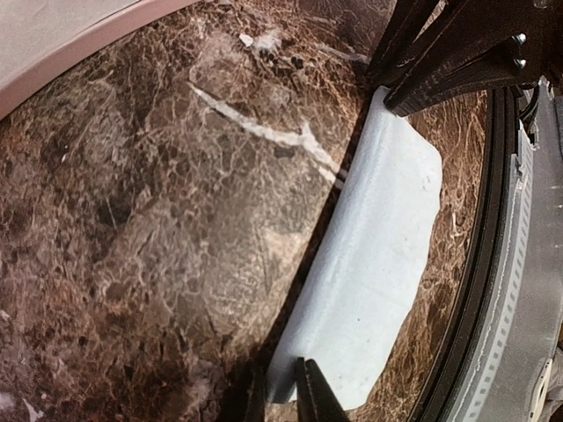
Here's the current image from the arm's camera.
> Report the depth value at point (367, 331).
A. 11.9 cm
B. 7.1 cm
A. 11.9 cm
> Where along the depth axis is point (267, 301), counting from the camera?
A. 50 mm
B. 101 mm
B. 101 mm
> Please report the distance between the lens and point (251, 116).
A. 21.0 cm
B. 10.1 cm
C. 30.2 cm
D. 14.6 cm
B. 10.1 cm
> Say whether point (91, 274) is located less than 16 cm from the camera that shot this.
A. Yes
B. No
A. Yes
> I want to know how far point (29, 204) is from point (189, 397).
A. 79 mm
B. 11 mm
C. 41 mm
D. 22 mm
A. 79 mm
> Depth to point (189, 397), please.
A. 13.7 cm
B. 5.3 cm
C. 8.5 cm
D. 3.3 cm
C. 8.5 cm
